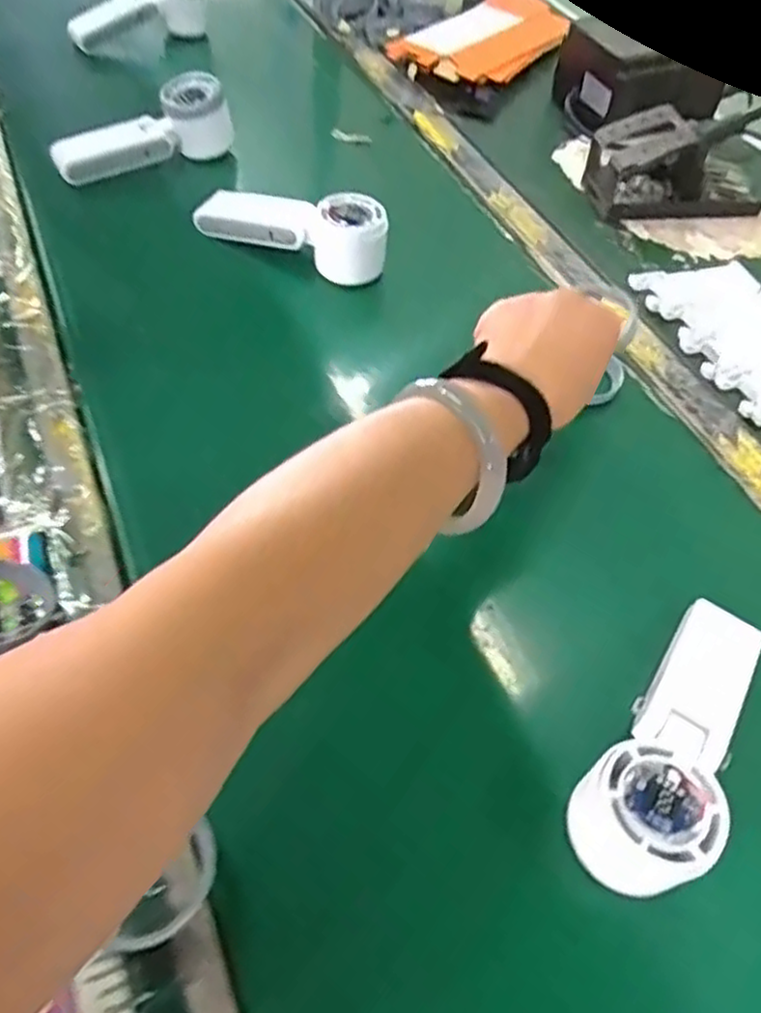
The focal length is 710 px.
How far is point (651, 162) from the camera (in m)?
0.619
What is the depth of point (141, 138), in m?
0.628
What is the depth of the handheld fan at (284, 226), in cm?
57.2
